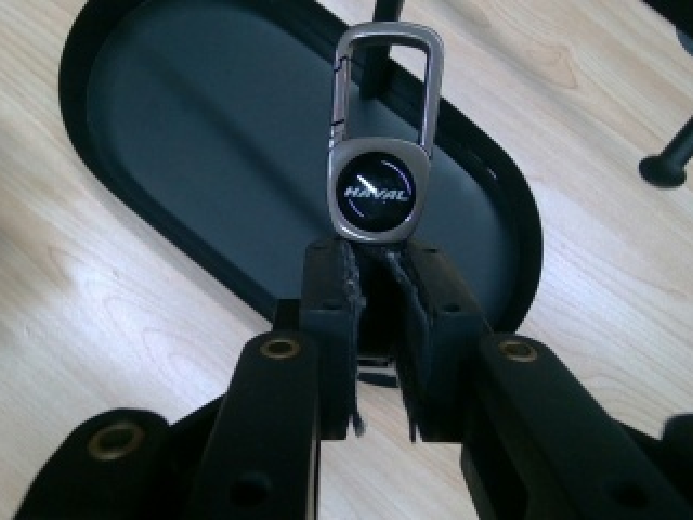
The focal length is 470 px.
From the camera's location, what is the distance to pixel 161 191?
277 millimetres

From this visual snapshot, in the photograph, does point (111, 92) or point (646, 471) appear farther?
point (111, 92)

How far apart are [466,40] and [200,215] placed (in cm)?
19.8

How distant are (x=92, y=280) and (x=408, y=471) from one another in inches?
8.57

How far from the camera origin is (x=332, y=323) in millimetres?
79

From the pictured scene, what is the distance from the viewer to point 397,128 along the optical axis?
11.21 inches

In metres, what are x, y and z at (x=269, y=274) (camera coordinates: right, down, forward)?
(-0.046, 0.008, 0.277)

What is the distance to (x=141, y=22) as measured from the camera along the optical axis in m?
0.28

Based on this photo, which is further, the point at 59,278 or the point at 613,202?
the point at 613,202

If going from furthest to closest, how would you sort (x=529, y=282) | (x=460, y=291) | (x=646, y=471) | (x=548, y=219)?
(x=548, y=219)
(x=529, y=282)
(x=460, y=291)
(x=646, y=471)

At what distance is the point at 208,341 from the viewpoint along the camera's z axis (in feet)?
0.90

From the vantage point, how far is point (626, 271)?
0.29m

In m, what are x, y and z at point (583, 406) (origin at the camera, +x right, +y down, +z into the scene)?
(0.031, 0.019, 0.062)

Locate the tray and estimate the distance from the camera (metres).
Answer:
(144,120), 0.279 metres

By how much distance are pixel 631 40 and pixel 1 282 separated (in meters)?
0.42

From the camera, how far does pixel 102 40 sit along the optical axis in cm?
27.6

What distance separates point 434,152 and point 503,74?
0.07 metres

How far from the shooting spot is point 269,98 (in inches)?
11.14
